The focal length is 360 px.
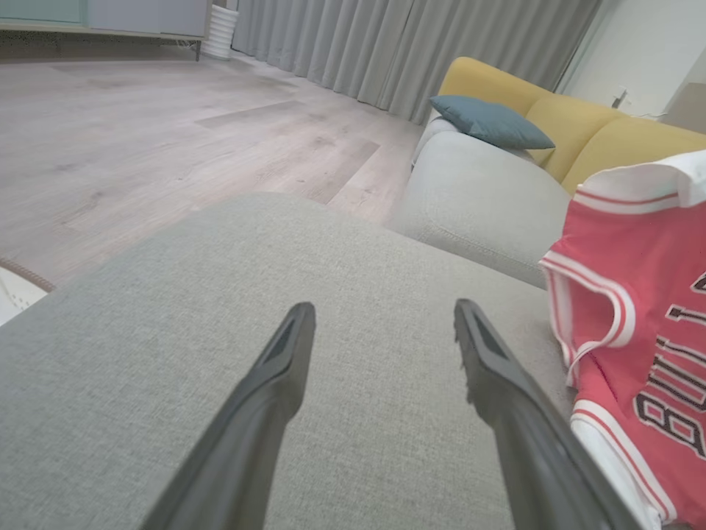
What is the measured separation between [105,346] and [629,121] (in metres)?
1.66

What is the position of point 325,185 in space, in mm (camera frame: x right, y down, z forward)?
(-109, -328, 1512)

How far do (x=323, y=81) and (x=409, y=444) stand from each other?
151.28 inches

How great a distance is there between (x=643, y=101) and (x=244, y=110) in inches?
81.09

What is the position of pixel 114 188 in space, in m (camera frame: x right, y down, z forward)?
(-0.655, -0.209, 1.038)

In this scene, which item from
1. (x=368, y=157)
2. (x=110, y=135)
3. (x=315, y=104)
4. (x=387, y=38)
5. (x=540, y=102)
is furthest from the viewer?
(x=387, y=38)

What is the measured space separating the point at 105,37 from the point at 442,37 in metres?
2.55

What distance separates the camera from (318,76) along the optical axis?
354.4cm

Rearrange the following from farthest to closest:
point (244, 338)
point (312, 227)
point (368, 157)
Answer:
point (368, 157) > point (312, 227) > point (244, 338)

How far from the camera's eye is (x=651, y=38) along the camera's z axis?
1.76m

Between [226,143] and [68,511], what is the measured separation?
1.57m

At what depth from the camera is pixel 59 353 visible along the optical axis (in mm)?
218

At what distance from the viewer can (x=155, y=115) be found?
158.3 cm

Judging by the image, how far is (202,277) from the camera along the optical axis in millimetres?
298

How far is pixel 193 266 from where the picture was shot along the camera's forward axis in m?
0.31

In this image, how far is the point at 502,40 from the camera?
120.40 inches

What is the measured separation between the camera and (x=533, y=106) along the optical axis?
237.0 centimetres

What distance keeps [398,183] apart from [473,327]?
180.9 cm

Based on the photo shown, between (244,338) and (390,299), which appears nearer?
(244,338)

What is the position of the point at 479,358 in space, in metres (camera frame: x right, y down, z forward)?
(0.028, 0.021, 0.077)

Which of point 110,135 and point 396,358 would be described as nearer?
point 396,358

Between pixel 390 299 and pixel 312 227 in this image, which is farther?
pixel 312 227

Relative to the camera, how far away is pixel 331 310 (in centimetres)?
29.5
